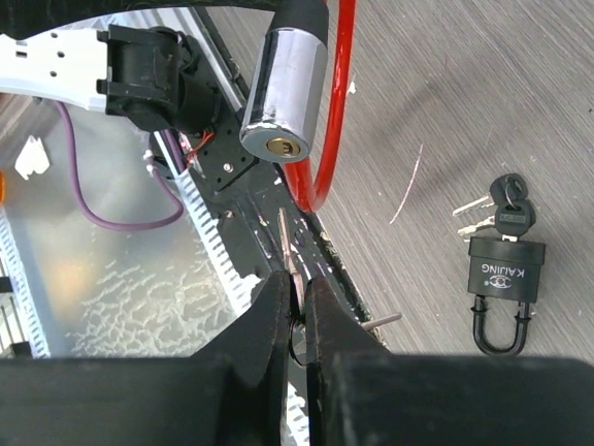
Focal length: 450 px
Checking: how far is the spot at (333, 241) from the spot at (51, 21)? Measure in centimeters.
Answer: The actual distance between the spot at (333, 241) and the spot at (51, 21) is close to 34 cm.
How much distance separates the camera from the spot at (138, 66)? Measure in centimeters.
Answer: Looking through the camera, the spot at (138, 66) is about 42 cm away.
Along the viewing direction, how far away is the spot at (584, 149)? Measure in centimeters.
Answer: The camera is separated from the spot at (584, 149) by 35 cm.
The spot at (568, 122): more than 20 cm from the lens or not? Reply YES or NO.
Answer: YES.
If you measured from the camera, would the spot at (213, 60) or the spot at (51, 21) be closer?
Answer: Out of the spot at (213, 60) and the spot at (51, 21), closest to the camera is the spot at (51, 21).
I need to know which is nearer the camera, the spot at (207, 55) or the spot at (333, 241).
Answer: Checking the spot at (207, 55) against the spot at (333, 241), the one with less depth is the spot at (333, 241).
